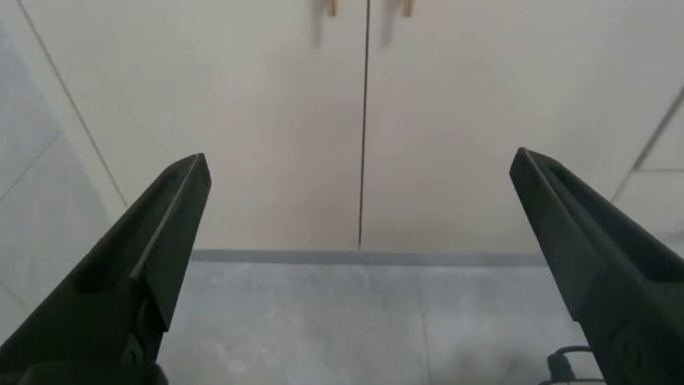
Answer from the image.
At what distance from the camera does the spot at pixel (x=104, y=47) appear? -> From the lens, the spot at pixel (x=104, y=47) is about 47.3 cm away.
At what distance from the camera does the spot at pixel (x=274, y=366) appear? -> From the lens, the spot at pixel (x=274, y=366) is about 71.1 cm away.
At what distance from the camera does the spot at pixel (x=347, y=374) appear? -> From the lens, the spot at pixel (x=347, y=374) is about 70.4 cm away.
At what distance from the camera does the spot at pixel (x=559, y=127) appear? -> From the lens, the spot at pixel (x=559, y=127) is about 54.0 cm away.
